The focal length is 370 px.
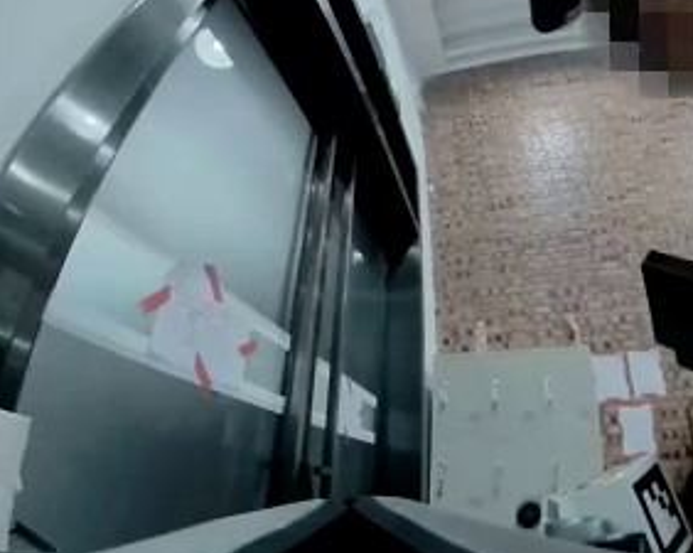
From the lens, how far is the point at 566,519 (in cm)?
17.1

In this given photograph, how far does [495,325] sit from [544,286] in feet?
1.655

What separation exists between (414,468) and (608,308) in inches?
72.15

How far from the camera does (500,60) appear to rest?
4.501 metres

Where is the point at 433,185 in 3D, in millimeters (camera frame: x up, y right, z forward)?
(902, 847, 3573)

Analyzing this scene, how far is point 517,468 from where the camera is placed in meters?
1.650

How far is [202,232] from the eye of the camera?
2.855ft

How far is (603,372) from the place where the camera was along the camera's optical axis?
2.117 metres

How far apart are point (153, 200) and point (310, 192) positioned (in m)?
0.803

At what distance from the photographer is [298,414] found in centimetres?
103.3

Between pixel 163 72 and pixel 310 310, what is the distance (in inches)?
31.58

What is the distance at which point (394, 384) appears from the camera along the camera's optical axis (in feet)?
6.687

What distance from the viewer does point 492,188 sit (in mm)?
3315

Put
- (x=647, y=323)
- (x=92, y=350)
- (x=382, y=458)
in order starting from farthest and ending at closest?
(x=647, y=323), (x=382, y=458), (x=92, y=350)

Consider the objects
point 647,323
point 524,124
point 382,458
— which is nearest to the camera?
point 382,458

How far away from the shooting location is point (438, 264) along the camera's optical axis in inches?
120.43

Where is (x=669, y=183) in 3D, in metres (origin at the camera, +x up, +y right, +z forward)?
(0.924, 2.865, 2.682)

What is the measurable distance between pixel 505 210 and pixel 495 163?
2.062ft

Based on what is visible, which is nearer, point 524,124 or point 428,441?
point 428,441

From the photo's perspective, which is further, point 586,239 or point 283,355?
point 586,239

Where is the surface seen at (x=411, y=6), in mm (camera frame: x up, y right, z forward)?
(3220, 742, 3936)

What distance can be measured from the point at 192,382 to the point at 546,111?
4.345 metres

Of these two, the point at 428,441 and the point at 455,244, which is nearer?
the point at 428,441
